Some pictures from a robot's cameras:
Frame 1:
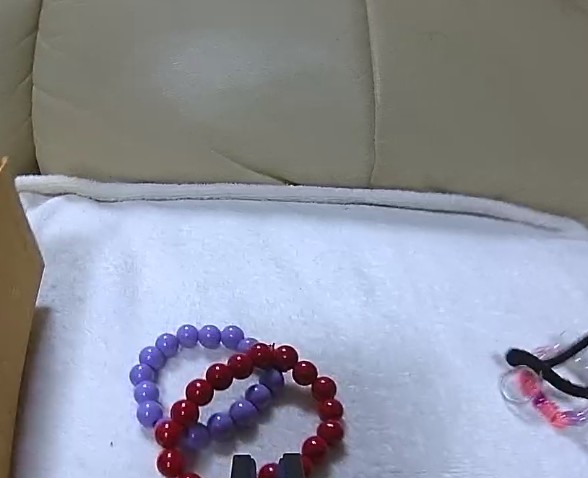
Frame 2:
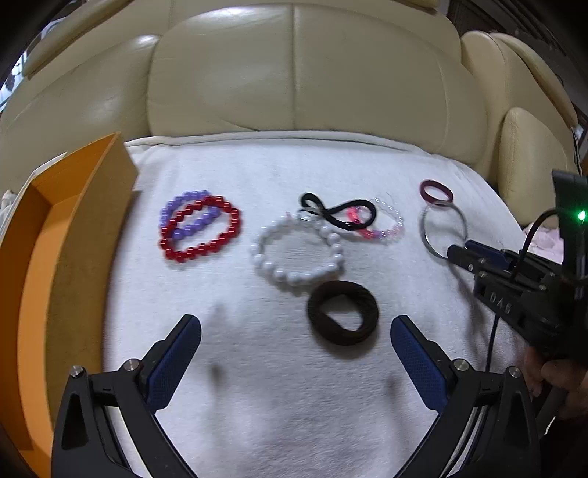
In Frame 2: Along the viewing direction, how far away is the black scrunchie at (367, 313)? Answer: about 14.4 centimeters
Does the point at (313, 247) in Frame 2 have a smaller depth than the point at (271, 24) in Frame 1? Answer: yes
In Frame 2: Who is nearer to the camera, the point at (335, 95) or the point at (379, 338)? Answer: the point at (379, 338)
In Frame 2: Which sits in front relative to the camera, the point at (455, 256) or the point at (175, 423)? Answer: the point at (175, 423)
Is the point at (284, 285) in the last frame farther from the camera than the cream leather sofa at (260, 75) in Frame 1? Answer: no
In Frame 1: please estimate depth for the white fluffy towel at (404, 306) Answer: about 21.3 centimeters
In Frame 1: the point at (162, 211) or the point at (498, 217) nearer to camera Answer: the point at (162, 211)
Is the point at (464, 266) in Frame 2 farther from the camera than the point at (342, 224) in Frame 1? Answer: no
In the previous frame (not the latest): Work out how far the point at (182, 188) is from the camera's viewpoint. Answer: about 28.4 centimeters
